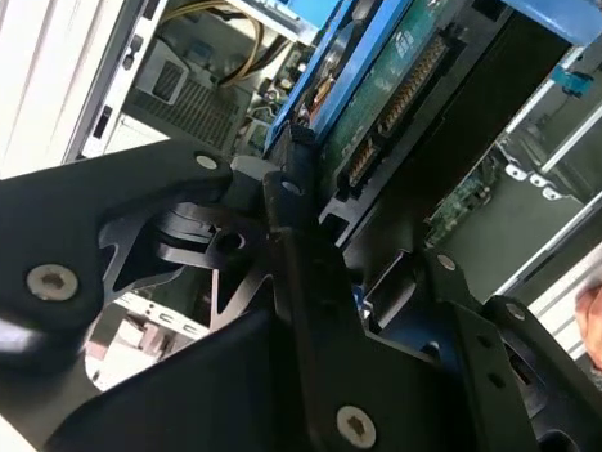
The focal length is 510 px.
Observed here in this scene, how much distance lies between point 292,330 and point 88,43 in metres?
0.490

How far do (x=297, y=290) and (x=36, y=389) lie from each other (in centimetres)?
3.8

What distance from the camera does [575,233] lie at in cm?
36.6

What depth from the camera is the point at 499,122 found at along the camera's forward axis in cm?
11.4

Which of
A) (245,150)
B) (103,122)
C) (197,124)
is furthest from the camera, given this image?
(245,150)

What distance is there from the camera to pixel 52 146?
543 mm

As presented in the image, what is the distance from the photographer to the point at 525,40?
0.104 meters

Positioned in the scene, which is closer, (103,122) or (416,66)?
(416,66)

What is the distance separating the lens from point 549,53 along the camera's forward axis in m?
0.105

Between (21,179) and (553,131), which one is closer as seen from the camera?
(21,179)

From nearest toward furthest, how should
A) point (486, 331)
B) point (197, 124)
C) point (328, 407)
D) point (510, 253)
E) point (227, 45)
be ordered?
point (328, 407)
point (486, 331)
point (197, 124)
point (510, 253)
point (227, 45)

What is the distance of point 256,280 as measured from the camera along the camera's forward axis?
0.099 m

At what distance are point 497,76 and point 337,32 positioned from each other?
100mm

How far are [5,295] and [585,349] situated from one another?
75.0cm

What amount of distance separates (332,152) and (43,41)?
45.0 cm

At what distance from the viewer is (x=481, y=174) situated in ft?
1.666

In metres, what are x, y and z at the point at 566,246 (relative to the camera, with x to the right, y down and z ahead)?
(0.195, 0.015, 0.370)

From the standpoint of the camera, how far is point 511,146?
366mm

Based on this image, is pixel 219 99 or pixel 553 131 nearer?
pixel 219 99

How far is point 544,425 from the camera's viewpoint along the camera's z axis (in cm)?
10.1

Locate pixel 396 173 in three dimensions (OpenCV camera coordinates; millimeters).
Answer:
(23, -13, 122)

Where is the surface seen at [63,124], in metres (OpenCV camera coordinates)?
(-0.246, -0.106, 0.527)
